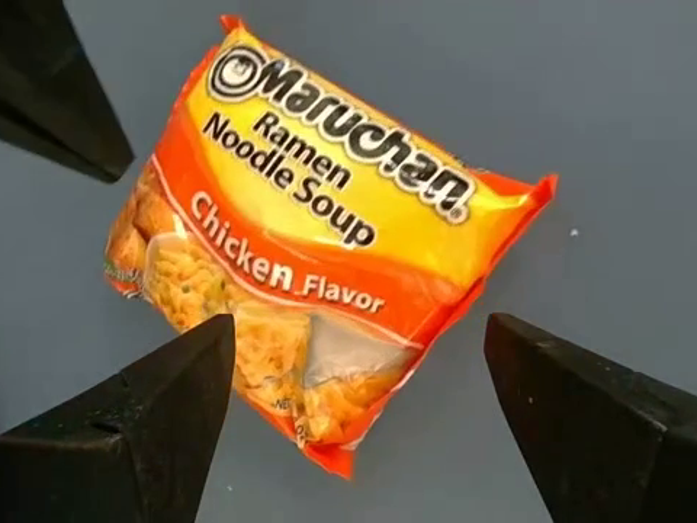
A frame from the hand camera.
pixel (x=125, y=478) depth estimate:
58 mm
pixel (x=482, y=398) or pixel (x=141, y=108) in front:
Pixel (x=482, y=398)
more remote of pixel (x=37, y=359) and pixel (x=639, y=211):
Pixel (x=37, y=359)
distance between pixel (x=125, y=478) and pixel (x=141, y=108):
195 mm
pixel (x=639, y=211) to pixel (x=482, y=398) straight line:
75 mm
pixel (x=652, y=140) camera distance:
141 mm
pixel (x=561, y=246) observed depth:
150 mm
